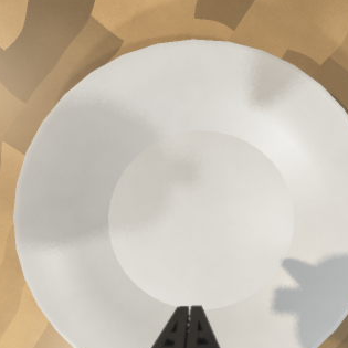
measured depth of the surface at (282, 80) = 16.3 centimetres
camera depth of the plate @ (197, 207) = 19.0 centimetres
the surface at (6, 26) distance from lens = 18.9 centimetres
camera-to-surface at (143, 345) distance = 19.0 centimetres
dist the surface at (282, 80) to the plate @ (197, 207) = 8.0 centimetres
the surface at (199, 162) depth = 18.7 centimetres
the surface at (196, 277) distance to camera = 19.5 centimetres
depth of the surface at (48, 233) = 18.2 centimetres
